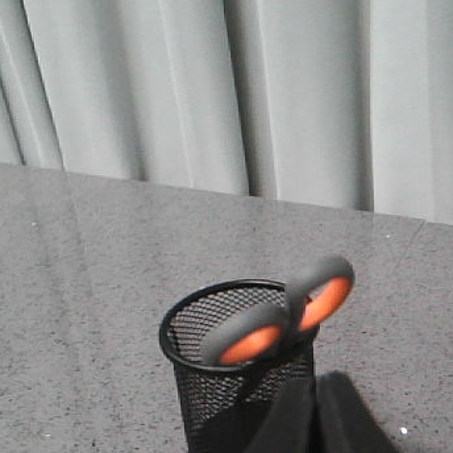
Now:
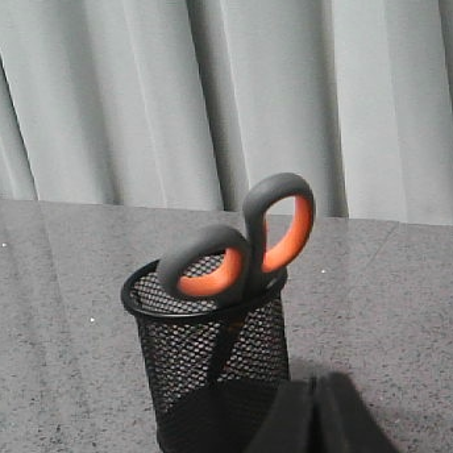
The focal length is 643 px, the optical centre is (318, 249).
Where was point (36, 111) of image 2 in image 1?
[63, 84]
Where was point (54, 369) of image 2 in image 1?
[87, 375]
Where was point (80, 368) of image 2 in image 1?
[113, 375]
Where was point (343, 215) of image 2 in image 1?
[368, 208]
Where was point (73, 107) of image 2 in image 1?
[100, 82]
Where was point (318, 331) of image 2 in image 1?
[342, 348]
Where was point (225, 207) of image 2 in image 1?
[251, 190]
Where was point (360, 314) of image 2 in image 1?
[383, 329]
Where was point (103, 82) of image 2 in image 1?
[131, 57]
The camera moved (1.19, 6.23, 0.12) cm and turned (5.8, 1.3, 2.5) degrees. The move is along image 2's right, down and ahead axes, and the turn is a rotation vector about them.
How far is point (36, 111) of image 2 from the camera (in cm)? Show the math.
Same point in image 1: (63, 84)
Lens distortion: small
Without the rotation = (63, 84) rotated by (-5.8, -1.3, -2.5) degrees = (46, 162)
Disparity in y = 162 − 111 = 51 px
Pixels from centre = 162 − 249 = -87 px
Depth = (focal length × move down − pixels from centre × move ahead) ÷ disparity = (643 × 6.23 − (-87) × 0.12) ÷ 51 = (4005.89 − (-10.44)) ÷ 51 = 4016.33 ÷ 51 = 78.8 cm
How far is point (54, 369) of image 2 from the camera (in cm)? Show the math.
Same point in image 1: (87, 375)
Lens distortion: small
Without the rotation = (87, 375) rotated by (-5.8, -1.3, -2.5) degrees = (71, 456)
Disparity in y = 456 − 369 = 87 px
Pixels from centre = 456 − 249 = 207 px
Depth = (focal length × move down − pixels from centre × move ahead) ÷ disparity = (643 × 6.23 − 207 × 0.12) ÷ 87 = (4005.89 − 24.84) ÷ 87 = 3981.05 ÷ 87 = 45.8 cm
